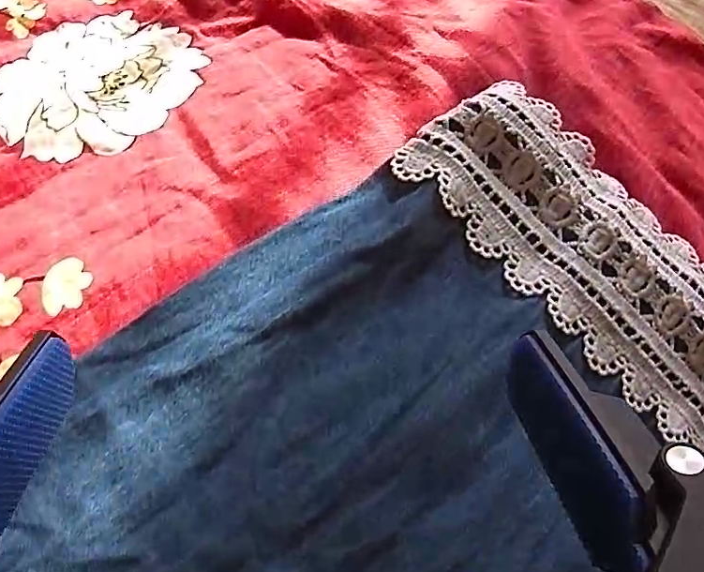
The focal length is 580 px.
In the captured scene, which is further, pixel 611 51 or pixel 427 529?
pixel 611 51

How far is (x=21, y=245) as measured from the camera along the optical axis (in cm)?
20.3

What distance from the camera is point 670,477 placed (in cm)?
7.6

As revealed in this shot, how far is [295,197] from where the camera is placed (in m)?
0.22

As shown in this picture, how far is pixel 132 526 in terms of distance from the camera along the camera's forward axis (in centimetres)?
14.4

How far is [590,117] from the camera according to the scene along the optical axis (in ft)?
0.78

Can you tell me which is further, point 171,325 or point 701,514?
point 171,325

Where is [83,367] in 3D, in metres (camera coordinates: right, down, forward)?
(-0.084, 0.028, 0.169)

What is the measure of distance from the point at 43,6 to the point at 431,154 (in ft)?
0.81

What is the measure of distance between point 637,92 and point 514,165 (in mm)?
112

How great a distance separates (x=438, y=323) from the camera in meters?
0.18

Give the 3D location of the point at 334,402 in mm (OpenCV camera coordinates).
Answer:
(-5, 35, 169)

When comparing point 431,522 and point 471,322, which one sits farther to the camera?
point 471,322

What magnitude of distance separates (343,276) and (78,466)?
9.9 centimetres

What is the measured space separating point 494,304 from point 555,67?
13.5 cm

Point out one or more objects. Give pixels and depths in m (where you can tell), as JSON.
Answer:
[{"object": "blue cloth", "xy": [288, 526], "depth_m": 0.153}, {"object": "lace hem", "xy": [597, 263]}]

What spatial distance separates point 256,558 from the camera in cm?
14.7

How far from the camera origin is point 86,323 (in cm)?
18.9
